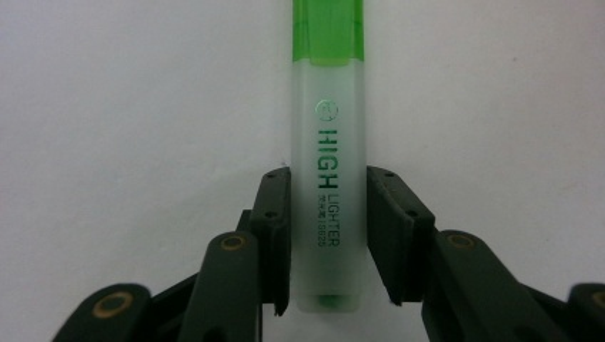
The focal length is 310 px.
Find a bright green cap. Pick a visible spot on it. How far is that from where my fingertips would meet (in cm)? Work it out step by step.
Where the fingertips would meet: at (328, 191), depth ~ 11.4 cm
Bright green cap: at (328, 19), depth ~ 8.8 cm
Ahead = object depth - fingertip depth = 8.8 - 11.4 = -2.6 cm
Right of the fingertips ~ -0.2 cm
Down from the fingertips ~ -5.1 cm
Straight-line distance = sqrt(ahead**2 + right**2 + down**2) = sqrt((-2.6)**2 + (-0.2)**2 + (-5.1)**2) = 5.7 cm
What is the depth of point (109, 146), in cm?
11.4
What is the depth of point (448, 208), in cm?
11.2
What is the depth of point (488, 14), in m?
0.115
